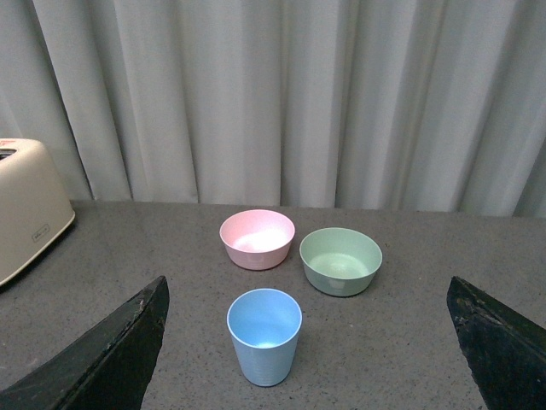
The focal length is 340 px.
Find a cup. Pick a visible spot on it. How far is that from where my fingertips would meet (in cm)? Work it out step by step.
Where the fingertips would meet: pixel (300, 285), depth ≈ 10.0 cm
Cup: pixel (264, 316), depth ≈ 39.9 cm
Ahead = object depth - fingertip depth = 39.9 - 10.0 = 29.9 cm
Right of the fingertips ≈ -1.8 cm
Down from the fingertips ≈ 10.4 cm
Total distance = √(ahead² + right² + down²) = √(29.9² + (-1.8)² + 10.4²) = 31.7 cm
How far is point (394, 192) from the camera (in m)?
0.718
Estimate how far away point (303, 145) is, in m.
0.648
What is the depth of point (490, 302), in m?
0.085
